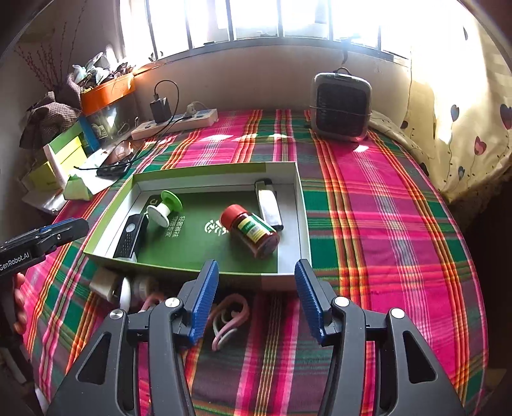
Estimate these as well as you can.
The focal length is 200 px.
**Using a camera-centered coordinate system with x forward, y right, z up, where is the adapter, in meters?**
(0.153, -0.158, -0.073)

**Express the location of the jar relative to the camera as a 3D vector in meters, with the axes being x forward, y right, z up.**
(0.170, -0.002, -0.015)

